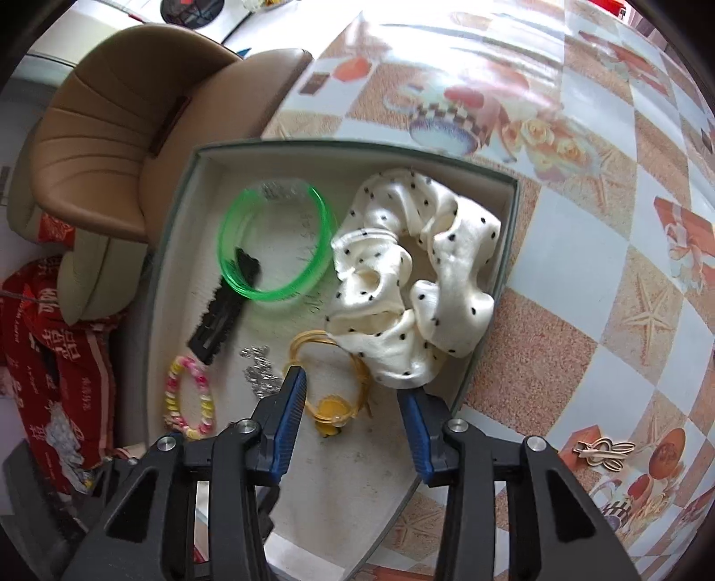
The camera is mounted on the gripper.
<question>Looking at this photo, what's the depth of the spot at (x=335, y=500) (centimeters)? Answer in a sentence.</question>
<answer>From the lens, the spot at (x=335, y=500) is about 15.0 centimeters away.</answer>
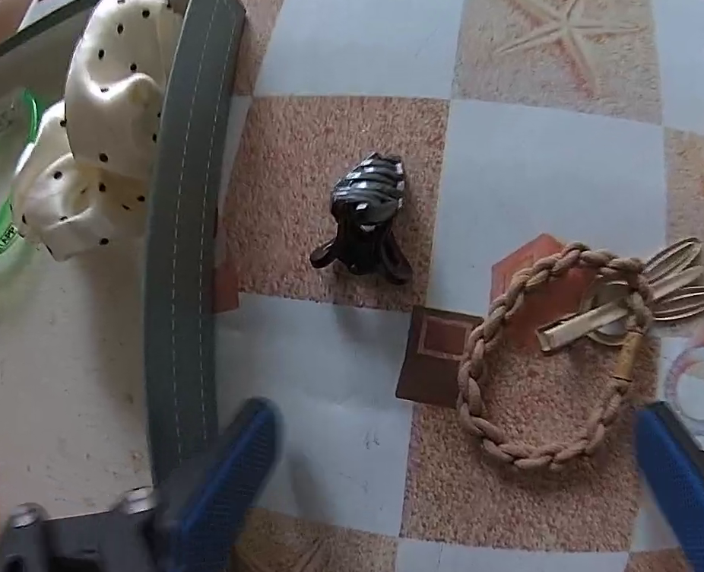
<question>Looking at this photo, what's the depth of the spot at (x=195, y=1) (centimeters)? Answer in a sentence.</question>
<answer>From the lens, the spot at (x=195, y=1) is about 11.9 centimeters away.</answer>
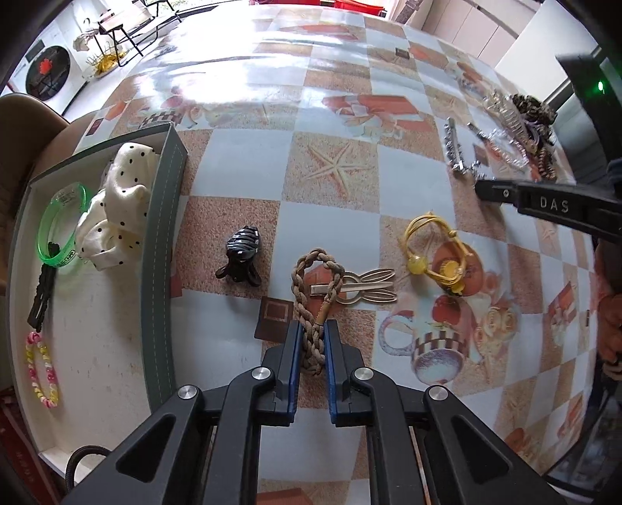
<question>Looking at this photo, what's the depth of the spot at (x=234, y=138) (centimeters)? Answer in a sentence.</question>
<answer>From the lens, the spot at (x=234, y=138) is about 16.0 centimeters away.</answer>
